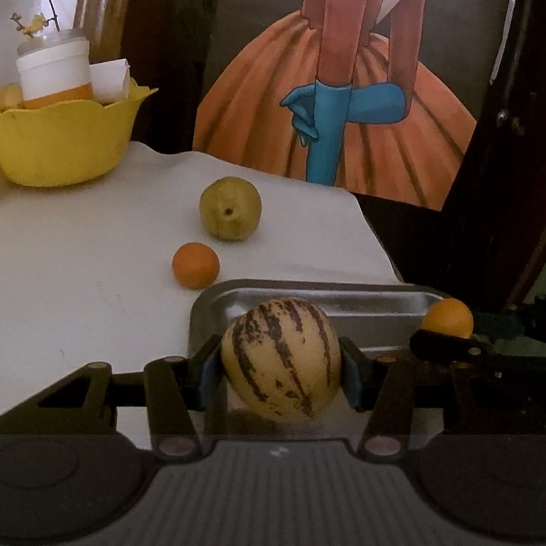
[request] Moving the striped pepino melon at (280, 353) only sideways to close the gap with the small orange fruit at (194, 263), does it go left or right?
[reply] Left
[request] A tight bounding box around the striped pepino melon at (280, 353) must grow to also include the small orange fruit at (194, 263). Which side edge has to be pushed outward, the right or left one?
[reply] Left
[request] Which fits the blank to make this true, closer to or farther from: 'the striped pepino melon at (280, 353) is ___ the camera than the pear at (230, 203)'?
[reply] Closer to
